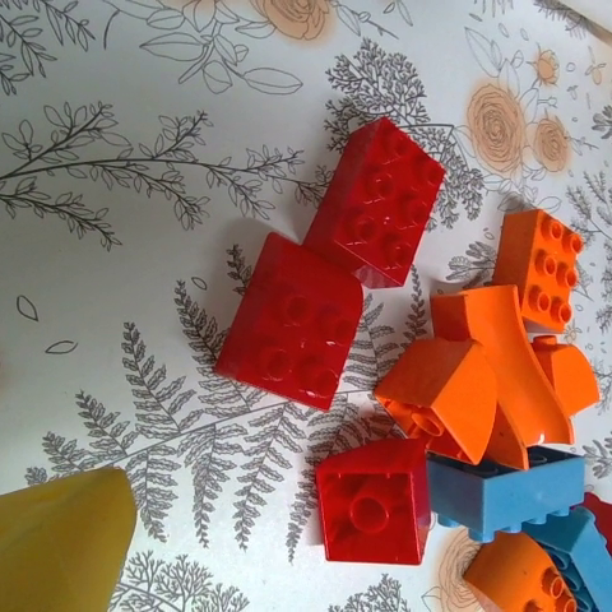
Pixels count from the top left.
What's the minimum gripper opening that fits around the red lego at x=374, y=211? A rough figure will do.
roughly 3cm
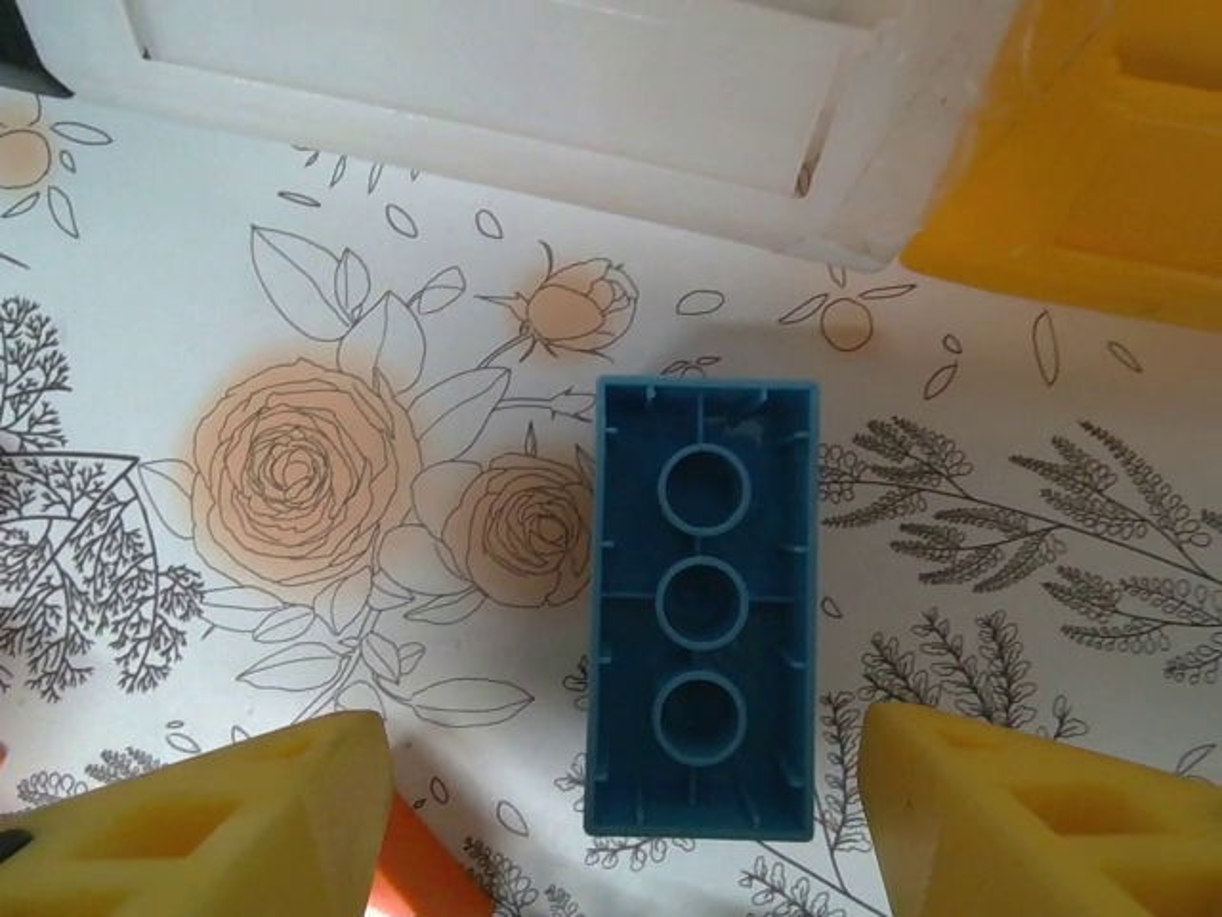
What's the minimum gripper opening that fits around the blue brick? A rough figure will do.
roughly 3cm
